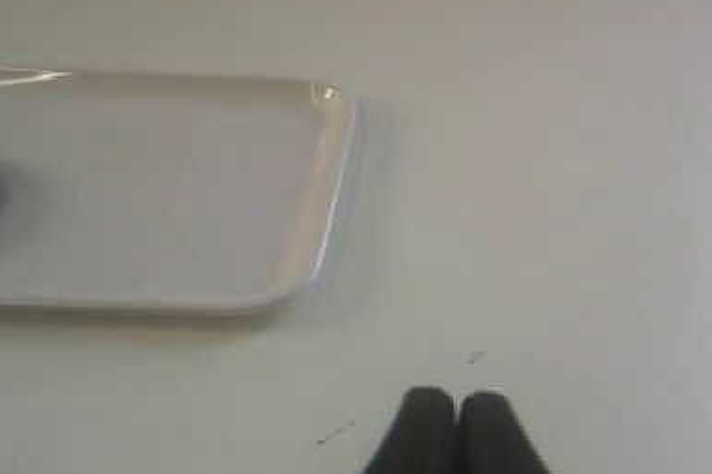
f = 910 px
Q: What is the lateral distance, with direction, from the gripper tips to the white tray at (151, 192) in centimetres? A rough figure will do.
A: 14 left
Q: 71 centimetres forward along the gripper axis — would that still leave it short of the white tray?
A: Nope.
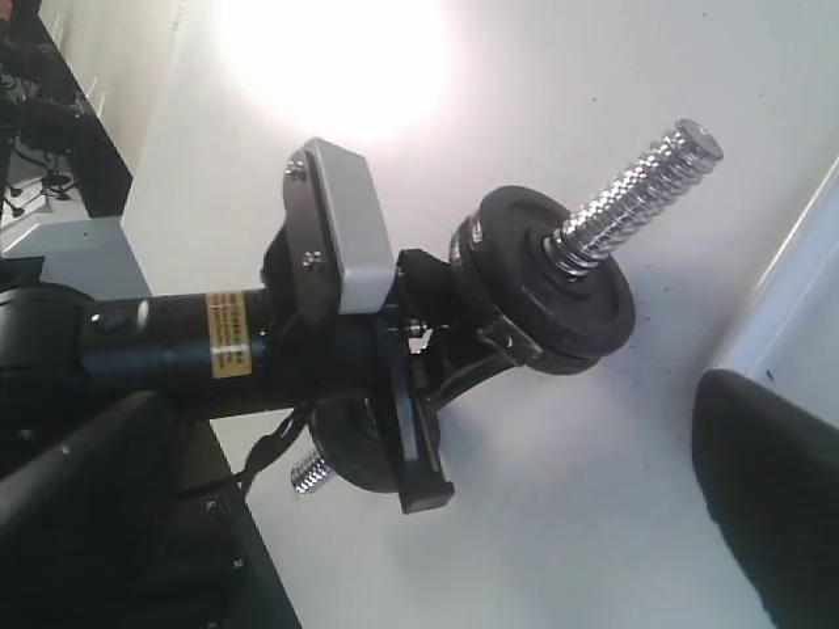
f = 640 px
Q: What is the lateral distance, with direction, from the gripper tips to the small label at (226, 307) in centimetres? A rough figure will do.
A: 8 left
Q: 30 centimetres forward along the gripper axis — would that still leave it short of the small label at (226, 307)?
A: Nope.
